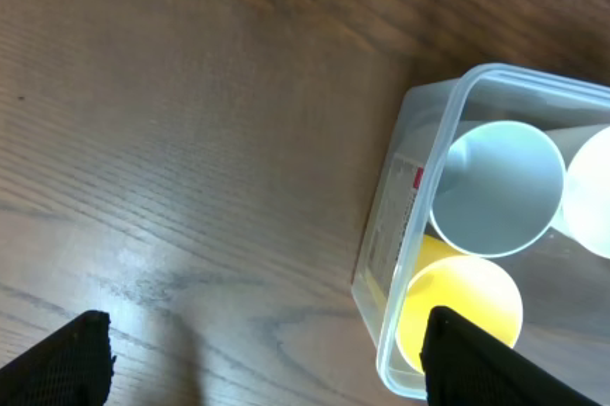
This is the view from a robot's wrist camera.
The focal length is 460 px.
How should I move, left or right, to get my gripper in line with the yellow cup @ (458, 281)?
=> right
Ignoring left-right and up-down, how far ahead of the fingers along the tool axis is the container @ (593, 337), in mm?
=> 203
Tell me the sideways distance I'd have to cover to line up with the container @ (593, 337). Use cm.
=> right by 28
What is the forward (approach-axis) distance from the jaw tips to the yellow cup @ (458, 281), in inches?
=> 6
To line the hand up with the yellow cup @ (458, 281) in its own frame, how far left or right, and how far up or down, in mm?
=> right by 124 / down by 113
